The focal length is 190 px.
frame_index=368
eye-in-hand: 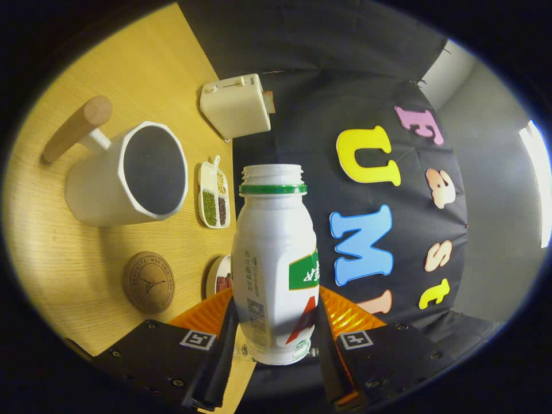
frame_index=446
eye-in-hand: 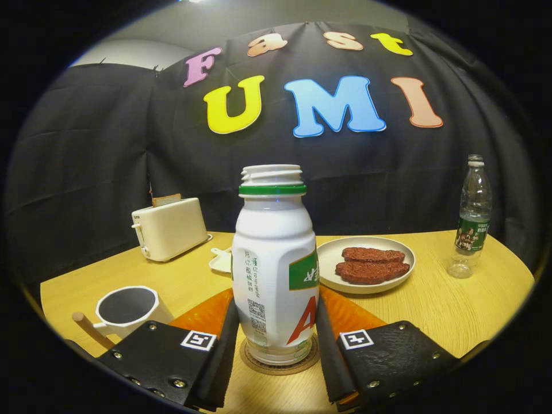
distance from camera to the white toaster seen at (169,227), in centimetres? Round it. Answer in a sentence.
The z-distance from the camera to the white toaster seen at (169,227) is 51 centimeters.

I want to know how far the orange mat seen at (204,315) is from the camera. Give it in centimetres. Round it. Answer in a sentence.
The orange mat seen at (204,315) sits 9 centimeters from the camera.

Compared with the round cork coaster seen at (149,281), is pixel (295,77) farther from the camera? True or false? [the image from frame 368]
True.

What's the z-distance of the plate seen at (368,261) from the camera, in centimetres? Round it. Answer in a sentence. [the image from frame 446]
Along the camera's viewing axis, the plate seen at (368,261) is 29 centimeters out.

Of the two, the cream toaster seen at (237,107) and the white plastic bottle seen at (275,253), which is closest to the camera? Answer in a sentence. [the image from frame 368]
When the cream toaster seen at (237,107) and the white plastic bottle seen at (275,253) are compared by distance to the camera, the closer is the white plastic bottle.

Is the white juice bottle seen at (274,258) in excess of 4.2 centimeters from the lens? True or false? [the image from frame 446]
True.

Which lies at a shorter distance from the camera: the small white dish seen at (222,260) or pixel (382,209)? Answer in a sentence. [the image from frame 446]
Weighing the small white dish seen at (222,260) against pixel (382,209) for camera distance, the nearer is the small white dish seen at (222,260).

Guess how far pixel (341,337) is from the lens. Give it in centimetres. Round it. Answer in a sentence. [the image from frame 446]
Seen from the camera, pixel (341,337) lies at a depth of 6 centimeters.

